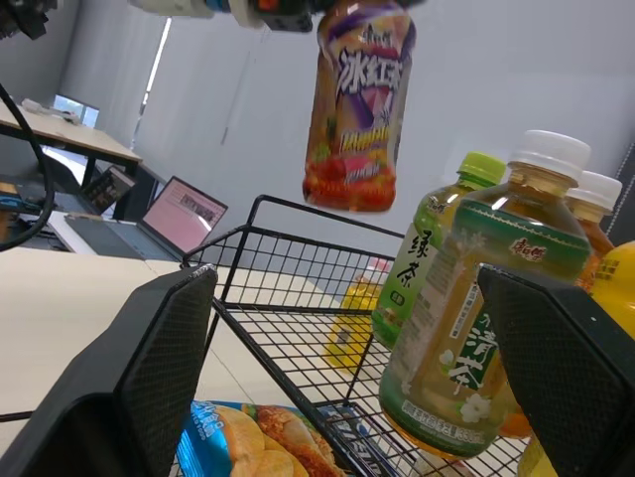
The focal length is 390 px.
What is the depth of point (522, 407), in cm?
8.5
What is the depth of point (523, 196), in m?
0.169
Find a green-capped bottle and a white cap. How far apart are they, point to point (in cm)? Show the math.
Green-capped bottle: at (481, 171), depth ~ 28.1 cm
White cap: at (605, 188), depth ~ 24.0 cm
Offset across the image ~ 6.3 cm
Depth offset = 28.1 - 24.0 = 4.1 cm
Total distance = sqrt(offset across the image**2 + depth offset**2) = sqrt(6.3**2 + 4.1**2) = 7.5 cm
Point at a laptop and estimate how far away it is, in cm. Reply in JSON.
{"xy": [184, 214], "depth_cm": 126.1}
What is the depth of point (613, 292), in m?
0.195
